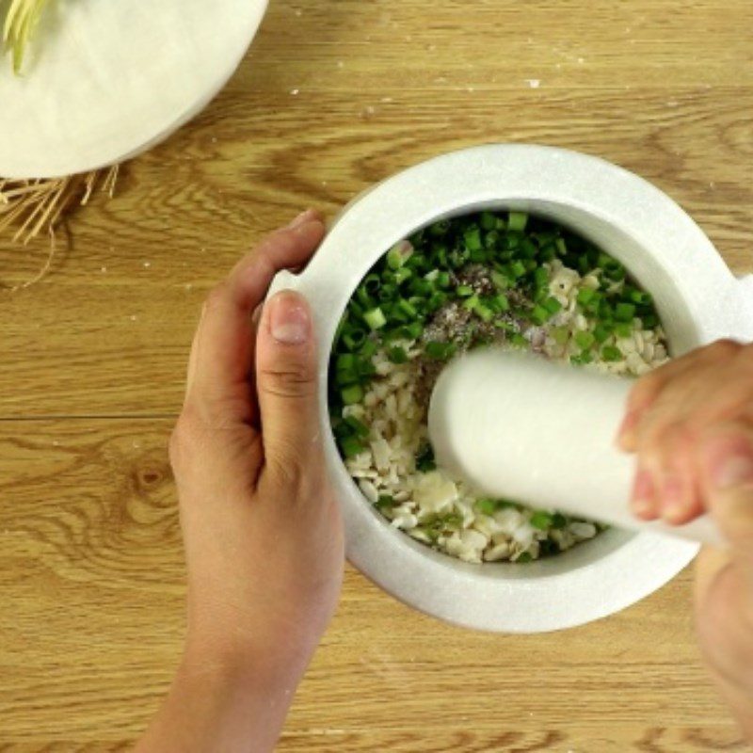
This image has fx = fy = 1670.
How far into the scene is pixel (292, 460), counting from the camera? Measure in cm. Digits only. 57.0
